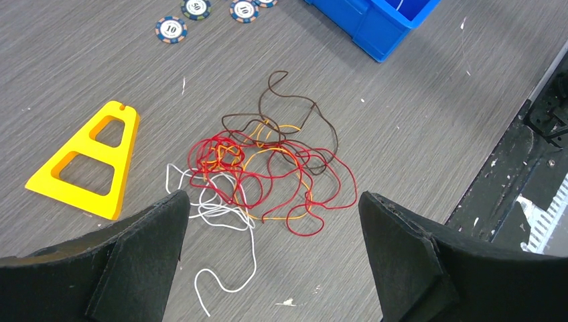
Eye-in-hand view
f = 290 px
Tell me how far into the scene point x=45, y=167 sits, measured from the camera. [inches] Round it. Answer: 12 in
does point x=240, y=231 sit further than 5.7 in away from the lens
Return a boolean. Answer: true
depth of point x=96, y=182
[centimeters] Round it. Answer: 33 cm
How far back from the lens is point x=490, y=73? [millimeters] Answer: 451 mm
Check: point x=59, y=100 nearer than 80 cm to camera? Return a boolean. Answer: true
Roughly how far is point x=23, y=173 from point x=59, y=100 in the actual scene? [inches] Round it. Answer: 4 in
